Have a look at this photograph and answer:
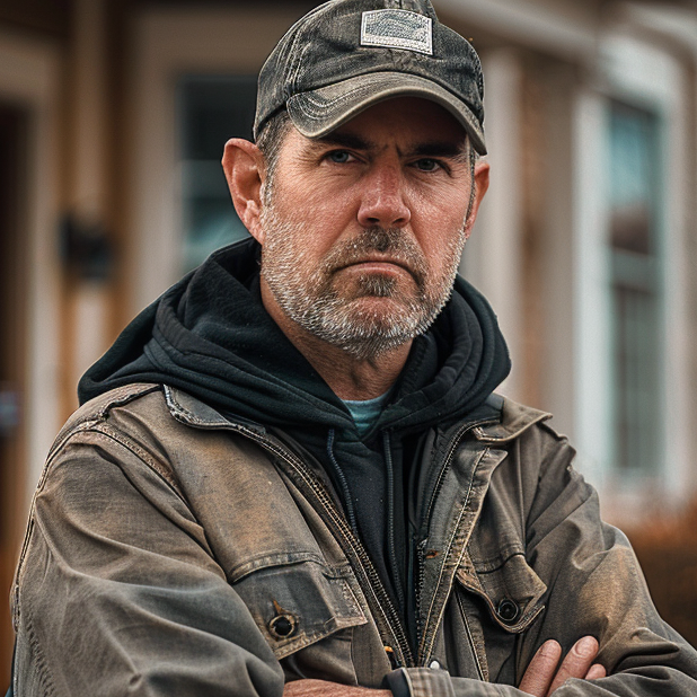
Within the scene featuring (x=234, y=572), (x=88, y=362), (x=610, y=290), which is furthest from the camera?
(x=610, y=290)

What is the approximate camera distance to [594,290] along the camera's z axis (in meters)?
9.26

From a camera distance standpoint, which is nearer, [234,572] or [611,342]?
[234,572]

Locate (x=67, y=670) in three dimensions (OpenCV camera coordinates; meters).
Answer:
(-0.34, 0.38, 1.88)

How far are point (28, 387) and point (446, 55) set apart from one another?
591 cm

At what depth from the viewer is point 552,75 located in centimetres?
891

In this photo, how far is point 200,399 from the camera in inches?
84.4

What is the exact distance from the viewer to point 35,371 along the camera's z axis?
7.80m

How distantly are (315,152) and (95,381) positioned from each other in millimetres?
455

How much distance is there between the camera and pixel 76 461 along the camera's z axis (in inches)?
79.6

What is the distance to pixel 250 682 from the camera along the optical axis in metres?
1.85

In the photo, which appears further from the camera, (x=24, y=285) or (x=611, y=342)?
(x=611, y=342)

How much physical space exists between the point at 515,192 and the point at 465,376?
655 centimetres

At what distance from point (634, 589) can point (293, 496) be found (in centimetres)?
50

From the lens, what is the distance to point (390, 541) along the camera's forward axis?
2.16m

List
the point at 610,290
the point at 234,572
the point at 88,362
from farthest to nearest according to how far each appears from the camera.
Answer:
1. the point at 610,290
2. the point at 88,362
3. the point at 234,572

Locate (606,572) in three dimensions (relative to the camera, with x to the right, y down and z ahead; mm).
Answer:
(359, 312, 2200)

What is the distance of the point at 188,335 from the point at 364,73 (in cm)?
44

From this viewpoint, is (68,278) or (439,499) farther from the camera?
(68,278)

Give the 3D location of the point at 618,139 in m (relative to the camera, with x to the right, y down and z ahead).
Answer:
(1.69, -1.31, 10.00)

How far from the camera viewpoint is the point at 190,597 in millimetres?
1884

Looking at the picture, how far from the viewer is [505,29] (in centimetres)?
807

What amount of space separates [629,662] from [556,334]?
6963mm
